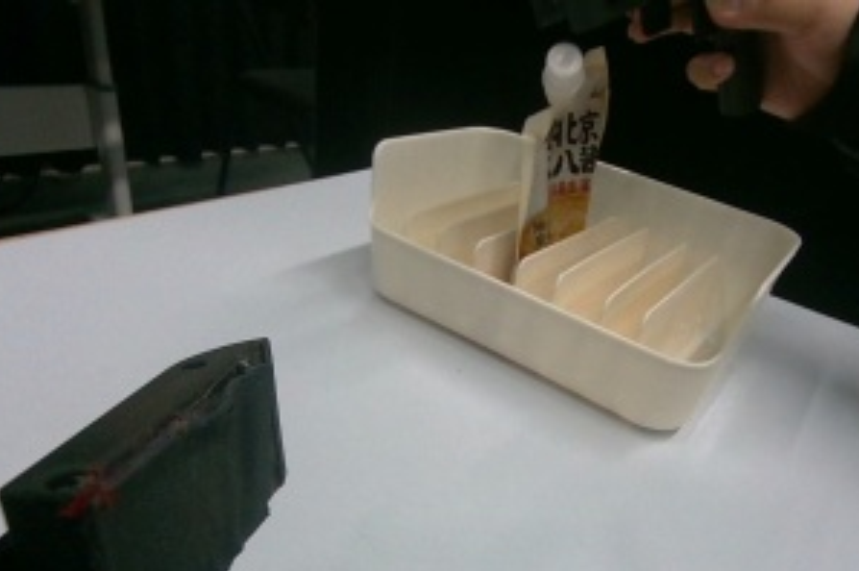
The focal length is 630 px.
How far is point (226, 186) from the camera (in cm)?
210.1
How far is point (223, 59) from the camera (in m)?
2.162
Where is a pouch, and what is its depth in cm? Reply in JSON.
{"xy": [566, 160], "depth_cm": 36.1}
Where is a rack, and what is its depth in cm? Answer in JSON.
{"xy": [589, 347], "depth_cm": 31.6}
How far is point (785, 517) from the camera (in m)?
0.293
